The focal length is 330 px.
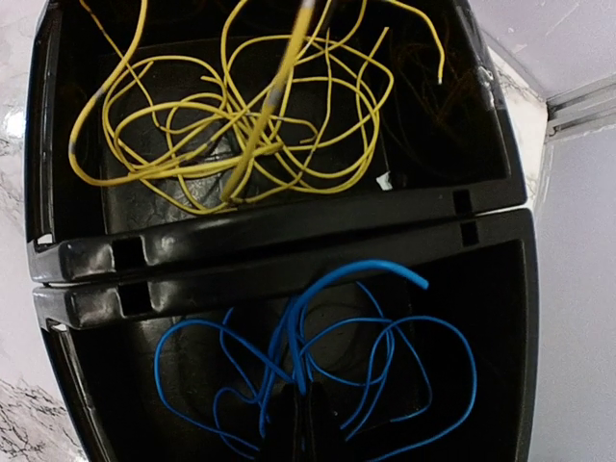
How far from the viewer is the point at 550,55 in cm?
20.6

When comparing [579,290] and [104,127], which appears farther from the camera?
[579,290]

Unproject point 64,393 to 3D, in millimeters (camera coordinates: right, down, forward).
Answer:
(-87, 61, 91)

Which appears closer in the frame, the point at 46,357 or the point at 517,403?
the point at 517,403

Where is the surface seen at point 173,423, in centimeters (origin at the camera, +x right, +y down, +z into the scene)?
(-6.0, 9.3, 13.3)

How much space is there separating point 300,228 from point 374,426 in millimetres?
138

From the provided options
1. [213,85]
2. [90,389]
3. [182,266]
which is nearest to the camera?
[182,266]

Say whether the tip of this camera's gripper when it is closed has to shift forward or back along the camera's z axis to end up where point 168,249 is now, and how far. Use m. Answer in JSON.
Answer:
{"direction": "back", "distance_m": 0.026}

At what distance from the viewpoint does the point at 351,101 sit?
161 mm

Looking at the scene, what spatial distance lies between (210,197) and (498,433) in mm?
163

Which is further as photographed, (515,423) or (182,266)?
(515,423)

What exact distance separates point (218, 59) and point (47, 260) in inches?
4.84

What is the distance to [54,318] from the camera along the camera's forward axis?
73mm

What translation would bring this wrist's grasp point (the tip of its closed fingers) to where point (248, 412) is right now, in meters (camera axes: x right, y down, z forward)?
(-0.026, 0.036, 0.048)

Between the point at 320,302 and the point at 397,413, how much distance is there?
8.1cm

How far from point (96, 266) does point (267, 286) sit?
0.127ft

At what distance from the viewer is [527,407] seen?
0.094 m

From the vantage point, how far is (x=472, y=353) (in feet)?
0.395

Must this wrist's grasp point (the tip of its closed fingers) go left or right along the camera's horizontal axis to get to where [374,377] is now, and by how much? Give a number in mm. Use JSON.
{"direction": "right", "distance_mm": 37}

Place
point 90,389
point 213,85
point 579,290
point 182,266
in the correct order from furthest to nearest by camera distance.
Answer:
1. point 579,290
2. point 213,85
3. point 90,389
4. point 182,266

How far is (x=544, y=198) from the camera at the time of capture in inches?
10.15

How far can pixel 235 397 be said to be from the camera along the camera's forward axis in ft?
0.462

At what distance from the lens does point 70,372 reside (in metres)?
0.088

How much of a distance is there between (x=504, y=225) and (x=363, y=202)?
0.052 metres

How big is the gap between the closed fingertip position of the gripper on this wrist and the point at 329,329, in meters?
0.059

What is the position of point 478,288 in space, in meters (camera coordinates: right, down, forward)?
(0.070, 0.023, 0.115)

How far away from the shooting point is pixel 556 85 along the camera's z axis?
0.756 feet
